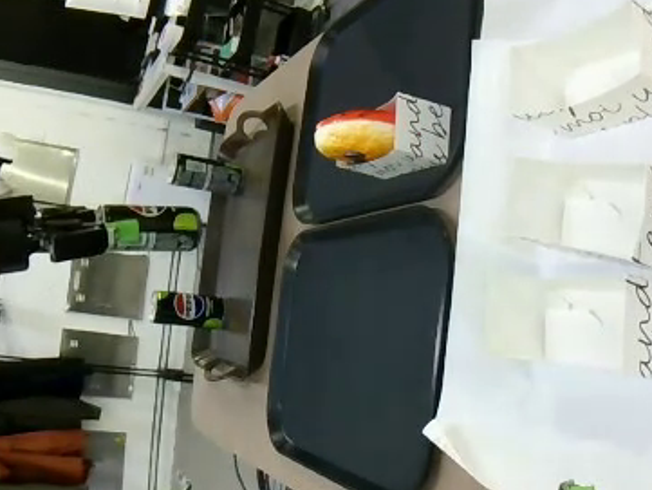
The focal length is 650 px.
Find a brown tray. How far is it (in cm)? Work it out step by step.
Pixel: (241, 228)
Edge pixels: (225, 377), (258, 113)
Size in pixels = √((258 - 225)² + (377 - 113)²) = 266 px
Real size ≈ 41.4 cm
Depth = focal length × real size / size in pixels = 650 × 41.4 / 266 = 101.2 cm
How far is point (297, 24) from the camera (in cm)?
282.4
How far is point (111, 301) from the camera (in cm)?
377.3
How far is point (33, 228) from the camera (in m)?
0.615
